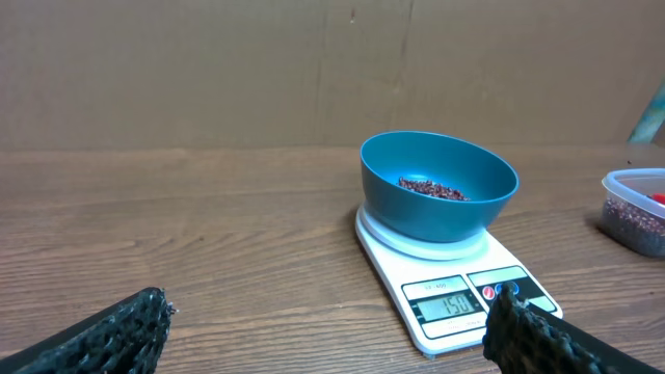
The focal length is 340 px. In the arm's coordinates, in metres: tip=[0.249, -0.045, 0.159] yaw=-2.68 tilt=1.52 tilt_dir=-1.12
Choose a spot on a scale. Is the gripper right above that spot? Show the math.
Scale: pixel (444, 278)
Where the gripper would land: below the picture
Gap right in the picture ≈ 0.124 m
Gap up in the picture ≈ 0.175 m
Picture right, in the arm's axes = (cos(yaw), sin(yaw)) = (cos(-2.68), sin(-2.68)) = (-0.895, -0.445)
Picture up, in the arm's axes = (-sin(yaw), cos(yaw)) = (0.445, -0.895)
Move = gap right × picture right + gap up × picture up = 0.124 × (-0.895, -0.445) + 0.175 × (0.445, -0.895) = (-0.033, -0.212) m
Target = tip + move = (0.249, -0.045) + (-0.033, -0.212) = (0.216, -0.257) m
Length of the move = √((-0.033)² + (-0.212)²) = 0.215 m
Lined up (within 0.02 m)? 0.215 ≥ 0.02, so no
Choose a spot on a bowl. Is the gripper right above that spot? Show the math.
Bowl: pixel (414, 155)
Where the gripper would land: below the picture
Gap right in the picture ≈ 0.116 m
Gap up in the picture ≈ 0.342 m
Picture right, in the arm's axes = (cos(yaw), sin(yaw)) = (cos(-2.68), sin(-2.68)) = (-0.895, -0.445)
Picture up, in the arm's axes = (-sin(yaw), cos(yaw)) = (0.445, -0.895)
Move = gap right × picture right + gap up × picture up = 0.116 × (-0.895, -0.445) + 0.342 × (0.445, -0.895) = (0.048, -0.358) m
Target = tip + move = (0.249, -0.045) + (0.048, -0.358) = (0.297, -0.403) m
Length of the move = √(0.048² + (-0.358)²) = 0.361 m
Lined up (within 0.02 m)? 0.361 ≥ 0.02, so no
